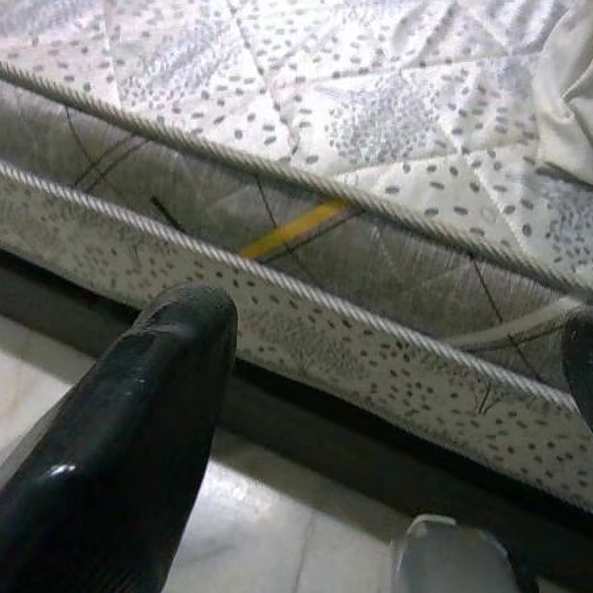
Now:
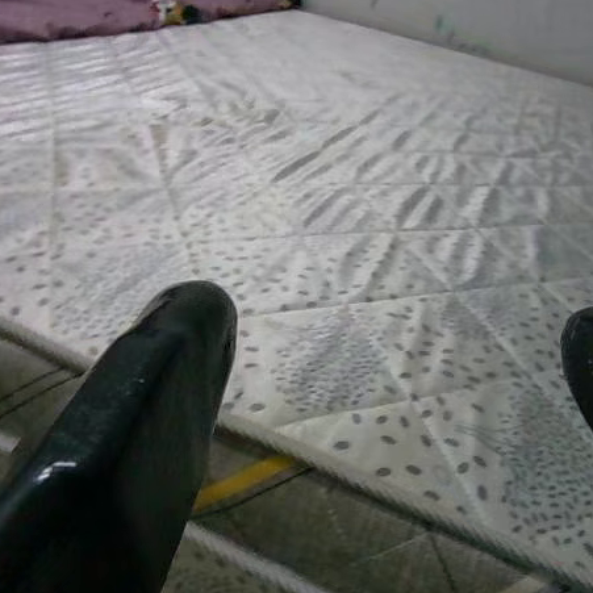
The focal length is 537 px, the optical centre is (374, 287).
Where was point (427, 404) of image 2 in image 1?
[478, 157]
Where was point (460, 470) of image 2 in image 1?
[507, 211]
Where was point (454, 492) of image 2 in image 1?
[499, 229]
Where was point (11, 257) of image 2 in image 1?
[74, 40]
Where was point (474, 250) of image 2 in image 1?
[541, 12]
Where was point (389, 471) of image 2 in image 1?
[437, 211]
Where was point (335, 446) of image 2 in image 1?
[387, 191]
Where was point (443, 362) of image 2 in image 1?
[497, 119]
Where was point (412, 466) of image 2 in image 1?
[459, 207]
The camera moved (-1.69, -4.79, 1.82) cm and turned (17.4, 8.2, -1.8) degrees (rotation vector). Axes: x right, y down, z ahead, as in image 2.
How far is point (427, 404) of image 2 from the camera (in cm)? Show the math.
Same point in image 1: (478, 157)
Lens distortion: small
Without the rotation = (478, 157) rotated by (-17.4, -8.2, 1.8) degrees = (399, 326)
Disparity in y = 326 − 404 = -78 px
Pixels from centre = 326 − 287 = 39 px
Depth = (focal length × move down − pixels from centre × move ahead) ÷ disparity = (537 × (-4.79) − 39 × 1.82) ÷ (-78) = (-2572.23 − 70.98) ÷ (-78) = -2643.21 ÷ (-78) = 33.9 cm
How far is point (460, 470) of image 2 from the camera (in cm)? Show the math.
Same point in image 1: (507, 211)
Lens distortion: small
Without the rotation = (507, 211) rotated by (-17.4, -8.2, 1.8) degrees = (427, 378)
Disparity in y = 378 − 470 = -92 px
Pixels from centre = 378 − 287 = 91 px
Depth = (focal length × move down − pixels from centre × move ahead) ÷ disparity = (537 × (-4.79) − 91 × 1.82) ÷ (-92) = (-2572.23 − 165.62) ÷ (-92) = -2737.85 ÷ (-92) = 29.8 cm
